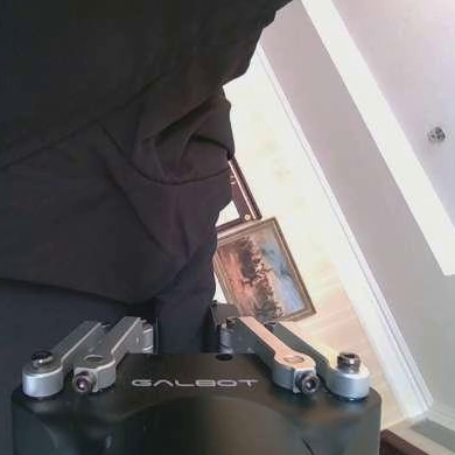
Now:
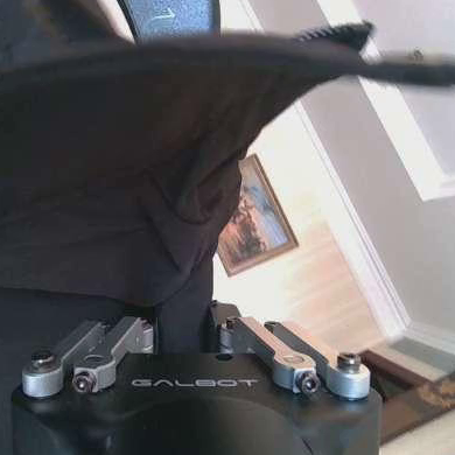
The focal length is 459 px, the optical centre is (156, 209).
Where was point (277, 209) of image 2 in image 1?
[294, 274]
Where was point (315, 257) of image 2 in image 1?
[332, 326]
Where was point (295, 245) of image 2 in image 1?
[312, 312]
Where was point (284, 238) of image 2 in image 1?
[301, 304]
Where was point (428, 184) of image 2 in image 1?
[451, 260]
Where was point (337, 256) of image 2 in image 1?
[356, 326]
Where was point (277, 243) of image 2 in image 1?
[293, 309]
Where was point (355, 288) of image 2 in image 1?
[374, 362]
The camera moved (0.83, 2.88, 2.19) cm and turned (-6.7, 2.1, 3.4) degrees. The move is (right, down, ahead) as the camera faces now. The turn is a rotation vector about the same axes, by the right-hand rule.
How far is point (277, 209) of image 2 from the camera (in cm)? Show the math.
Same point in image 1: (294, 274)
Lens distortion: small
With the camera's turn undone = (294, 274) rotated by (6.7, -2.1, -3.4) degrees = (277, 212)
Parallax in y = 212 - 209 = 3 px, too small to triangulate
Depth by eye ≈ 362.0 cm
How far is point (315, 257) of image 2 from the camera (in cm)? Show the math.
Same point in image 1: (332, 326)
Lens distortion: small
With the camera's turn undone = (332, 326) rotated by (6.7, -2.1, -3.4) degrees = (314, 259)
Parallax in y = 259 - 257 = 2 px, too small to triangulate
Depth by eye ≈ 360.2 cm
